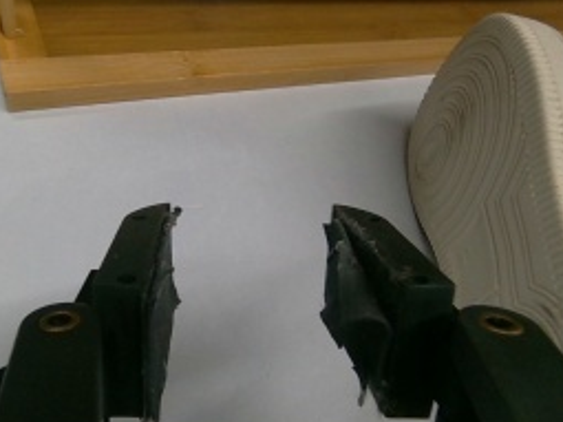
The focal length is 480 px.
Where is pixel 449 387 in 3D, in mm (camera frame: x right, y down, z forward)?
(25, 27, 77)

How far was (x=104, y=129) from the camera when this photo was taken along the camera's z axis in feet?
0.607

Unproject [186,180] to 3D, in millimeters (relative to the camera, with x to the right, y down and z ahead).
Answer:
(-37, -12, 183)

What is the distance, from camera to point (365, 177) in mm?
216

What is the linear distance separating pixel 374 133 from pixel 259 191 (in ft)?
0.251

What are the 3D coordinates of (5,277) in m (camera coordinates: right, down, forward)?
(-0.084, 0.020, 0.135)

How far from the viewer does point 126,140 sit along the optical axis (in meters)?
0.186

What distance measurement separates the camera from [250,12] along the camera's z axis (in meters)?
0.264

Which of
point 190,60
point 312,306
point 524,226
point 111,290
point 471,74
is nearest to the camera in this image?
point 111,290

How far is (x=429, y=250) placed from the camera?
0.655 feet

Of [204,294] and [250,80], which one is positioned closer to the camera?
[204,294]

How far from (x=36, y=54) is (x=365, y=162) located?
0.149 metres

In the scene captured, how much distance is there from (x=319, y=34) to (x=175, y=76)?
100mm

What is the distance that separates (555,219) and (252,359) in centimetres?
9.1

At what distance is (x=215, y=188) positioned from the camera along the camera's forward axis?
185 millimetres

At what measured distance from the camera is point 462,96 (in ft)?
0.633

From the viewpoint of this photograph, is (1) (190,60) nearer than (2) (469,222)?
No

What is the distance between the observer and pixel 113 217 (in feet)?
0.529

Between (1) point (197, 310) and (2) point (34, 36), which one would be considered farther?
(2) point (34, 36)

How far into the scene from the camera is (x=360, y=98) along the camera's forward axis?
0.834 ft

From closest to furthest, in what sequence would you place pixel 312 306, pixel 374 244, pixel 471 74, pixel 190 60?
pixel 374 244 < pixel 312 306 < pixel 471 74 < pixel 190 60

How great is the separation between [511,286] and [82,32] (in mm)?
198

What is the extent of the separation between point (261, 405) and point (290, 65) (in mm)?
162
